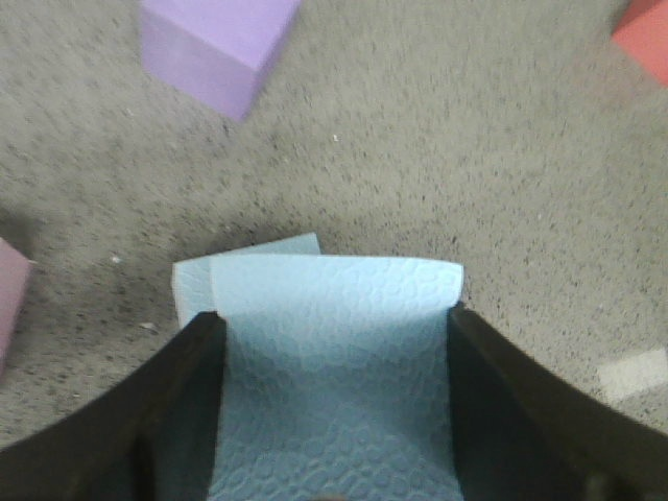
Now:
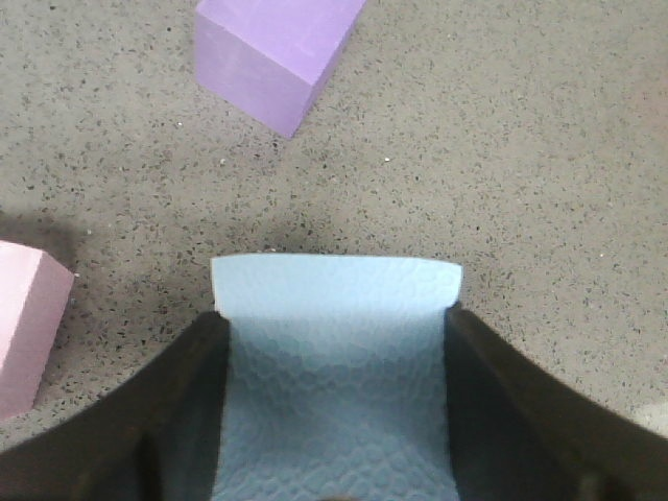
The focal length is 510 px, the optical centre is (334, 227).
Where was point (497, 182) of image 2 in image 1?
[440, 154]
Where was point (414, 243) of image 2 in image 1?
[365, 215]
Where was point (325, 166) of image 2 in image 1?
[275, 146]
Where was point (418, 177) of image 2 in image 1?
[365, 153]
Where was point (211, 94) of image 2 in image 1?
[158, 81]
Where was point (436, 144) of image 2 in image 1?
[382, 121]
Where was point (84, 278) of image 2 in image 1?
[40, 264]
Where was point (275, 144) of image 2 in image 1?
[225, 127]
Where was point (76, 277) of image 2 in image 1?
[33, 263]
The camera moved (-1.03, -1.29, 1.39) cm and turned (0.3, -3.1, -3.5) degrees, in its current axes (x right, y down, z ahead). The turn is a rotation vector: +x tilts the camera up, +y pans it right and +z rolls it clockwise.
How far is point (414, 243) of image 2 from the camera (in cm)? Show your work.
Same point in image 1: (365, 215)
Lens distortion: small
With the camera's turn undone = (365, 215) rotated by (-0.3, 3.1, 3.5) degrees = (393, 220)
Shift in y = 220 − 243 = -23 px
Pixels from centre = 220 − 227 = -7 px
Depth = (focal length × move down − pixels from centre × move ahead) ÷ shift = (510 × (-1.29) − (-7) × 1.39) ÷ (-23) = (-657.9 − (-9.73)) ÷ (-23) = -648.17 ÷ (-23) = 28.2 cm
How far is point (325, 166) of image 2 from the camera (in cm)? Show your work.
Same point in image 1: (275, 146)
Lens distortion: small
With the camera's turn undone = (275, 146) rotated by (-0.3, 3.1, 3.5) degrees = (308, 147)
Shift in y = 147 − 166 = -19 px
Pixels from centre = 147 − 227 = -80 px
Depth = (focal length × move down − pixels from centre × move ahead) ÷ shift = (510 × (-1.29) − (-80) × 1.39) ÷ (-19) = (-657.9 − (-111.2)) ÷ (-19) = -546.7 ÷ (-19) = 28.8 cm
